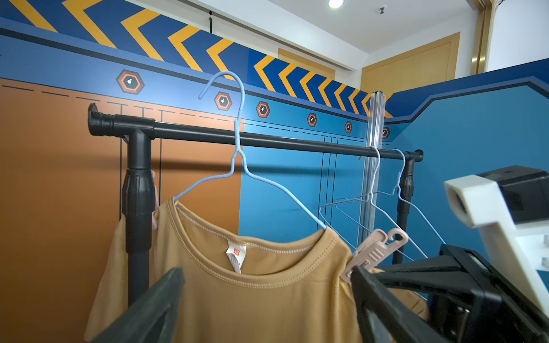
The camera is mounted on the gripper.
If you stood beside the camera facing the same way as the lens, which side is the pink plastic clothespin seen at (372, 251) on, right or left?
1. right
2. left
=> 1.
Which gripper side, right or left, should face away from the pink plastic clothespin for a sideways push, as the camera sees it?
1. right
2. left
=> 2.
